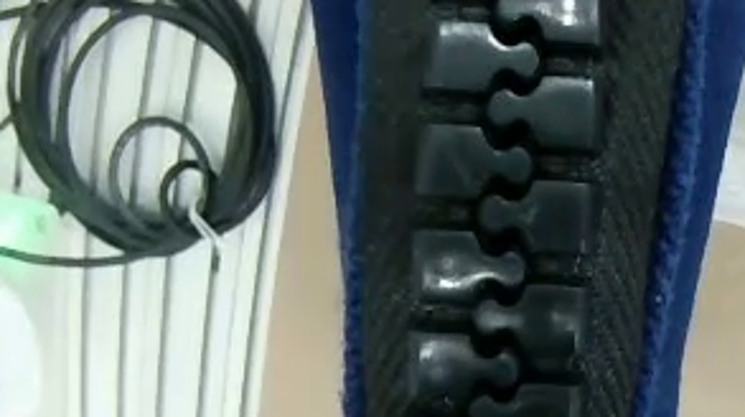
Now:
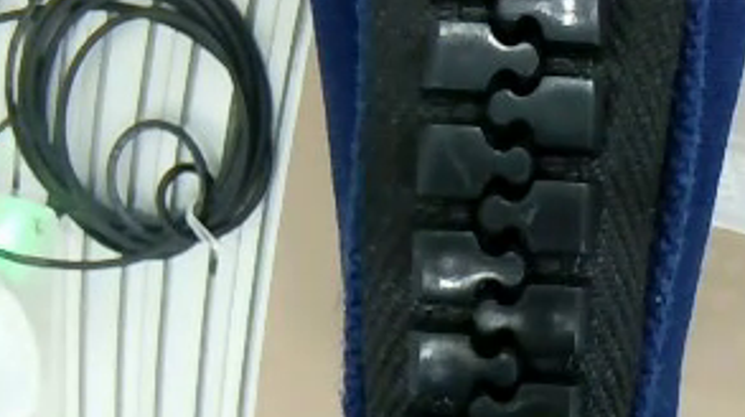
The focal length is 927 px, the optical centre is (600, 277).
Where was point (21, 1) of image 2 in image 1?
out of view
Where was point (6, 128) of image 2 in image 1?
[8, 125]
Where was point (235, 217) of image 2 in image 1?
[237, 214]
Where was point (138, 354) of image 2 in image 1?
[141, 352]
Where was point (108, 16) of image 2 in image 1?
[110, 13]
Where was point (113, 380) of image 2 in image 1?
[115, 378]
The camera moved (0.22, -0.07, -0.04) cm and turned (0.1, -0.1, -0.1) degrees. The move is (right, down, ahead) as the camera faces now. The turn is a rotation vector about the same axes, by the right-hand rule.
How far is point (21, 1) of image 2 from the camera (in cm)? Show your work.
Same point in image 1: out of view, so can't triangulate
Estimated depth ≈ 38.4 cm
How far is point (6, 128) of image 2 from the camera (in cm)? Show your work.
Same point in image 1: (8, 125)
Lens distortion: too large to triangulate
Estimated depth ≈ 40.2 cm
